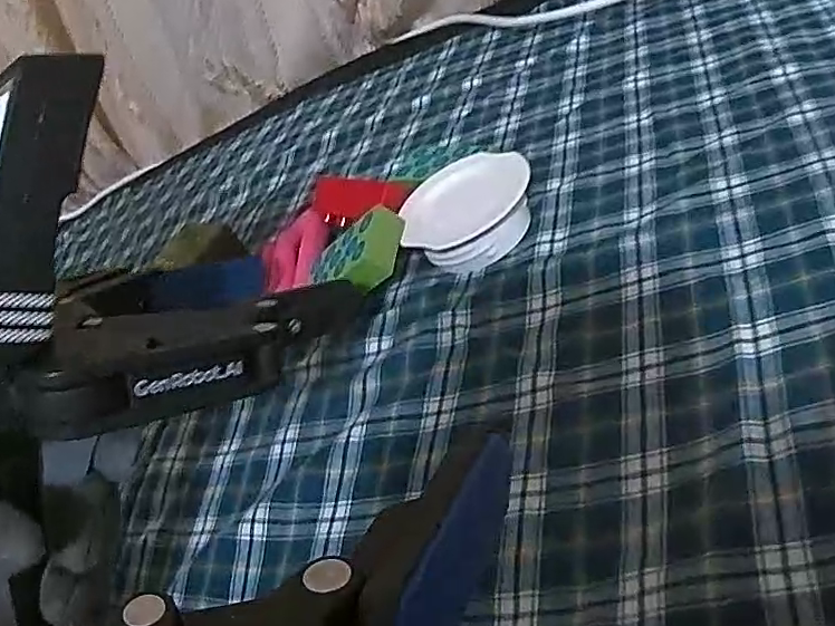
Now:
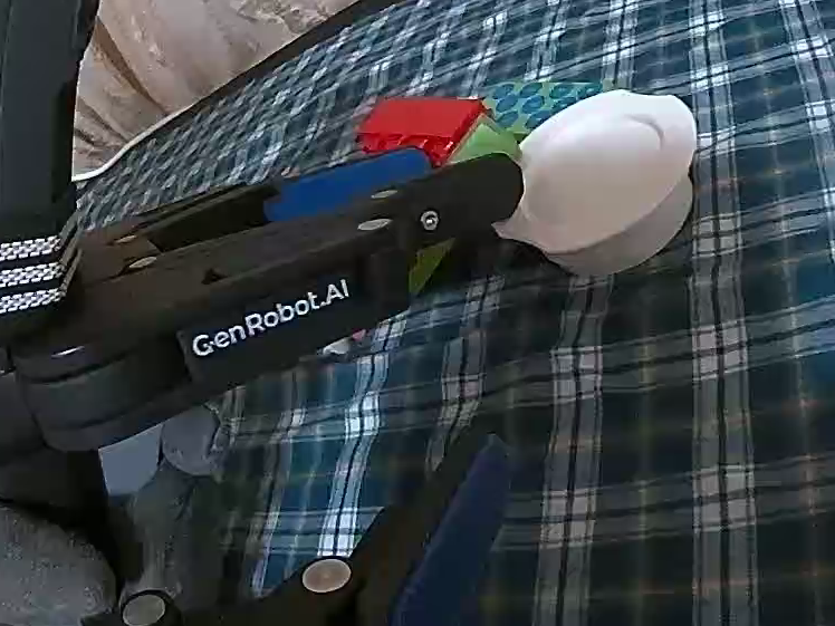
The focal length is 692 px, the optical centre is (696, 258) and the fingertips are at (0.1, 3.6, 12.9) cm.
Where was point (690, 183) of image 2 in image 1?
[528, 210]
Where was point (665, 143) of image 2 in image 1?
[510, 187]
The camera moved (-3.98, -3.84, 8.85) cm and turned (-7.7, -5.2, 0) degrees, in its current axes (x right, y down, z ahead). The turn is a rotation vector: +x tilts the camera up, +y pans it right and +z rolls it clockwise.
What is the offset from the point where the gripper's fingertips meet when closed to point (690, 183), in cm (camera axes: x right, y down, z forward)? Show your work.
Match in image 1: (528, 210)
Lens distortion: small
With the camera's turn undone = (528, 210) rotated by (7.7, 5.2, 0) degrees = (591, 117)
Disparity in x = 591 - 690 = -99 px
Pixels from centre = 591 - 696 = -105 px
Depth = (focal length * move right - pixels from centre * move ahead) / disparity = (692 * (-3.98) - (-105) * 8.85) / (-99) = (-2754.16 - (-929.25)) / (-99) = -1824.91 / (-99) = 18.4 cm
Right of the camera = (x - centre x) * depth / focal length = (690 - 696) * 18.4 / 692 = -0.2 cm
Down from the camera = (y - centre y) * depth / focal length = (183 - 258) * 18.4 / 692 = -2.0 cm
Offset = (right, down, depth) - fingertips = (-0.2, -2.0, 18.4) - (0.1, 3.6, 12.9) = (-0.3, -5.6, 5.5) cm
Between the fingers? no
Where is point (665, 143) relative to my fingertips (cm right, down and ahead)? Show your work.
Match in image 1: (510, 187)
Lens distortion: too large to triangulate
Estimated depth ≈ 19.0 cm
Right of the camera = (x - centre x) * depth / focal length = (665 - 696) * 19.0 / 692 = -0.9 cm
Down from the camera = (y - centre y) * depth / focal length = (143 - 258) * 19.0 / 692 = -3.2 cm
Offset = (right, down, depth) - fingertips = (-0.9, -3.2, 19.0) - (0.1, 3.6, 12.9) = (-1.0, -6.8, 6.1) cm
Between the fingers? no
